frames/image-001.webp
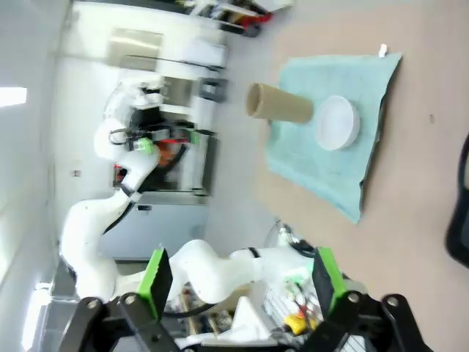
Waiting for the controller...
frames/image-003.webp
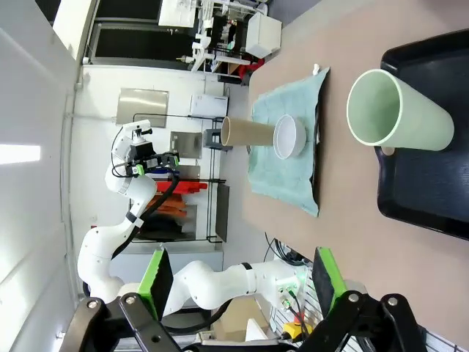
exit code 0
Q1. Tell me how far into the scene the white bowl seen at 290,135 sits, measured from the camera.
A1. 67.8 centimetres

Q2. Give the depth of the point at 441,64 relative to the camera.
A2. 29.2 centimetres

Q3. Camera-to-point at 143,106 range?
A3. 383.0 centimetres

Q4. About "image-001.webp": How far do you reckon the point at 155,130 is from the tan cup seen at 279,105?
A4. 28.5 centimetres

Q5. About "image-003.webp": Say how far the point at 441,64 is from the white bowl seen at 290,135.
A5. 42.8 centimetres

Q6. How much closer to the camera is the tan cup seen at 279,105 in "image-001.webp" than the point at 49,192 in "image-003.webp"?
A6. 215.8 centimetres

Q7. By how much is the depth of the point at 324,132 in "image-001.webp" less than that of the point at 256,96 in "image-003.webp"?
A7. 41.3 centimetres

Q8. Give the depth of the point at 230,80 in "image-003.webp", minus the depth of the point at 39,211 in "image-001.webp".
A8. 82.9 centimetres

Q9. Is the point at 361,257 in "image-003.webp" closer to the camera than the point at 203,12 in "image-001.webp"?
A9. yep

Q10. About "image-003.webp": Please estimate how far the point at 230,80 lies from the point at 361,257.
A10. 351.0 centimetres

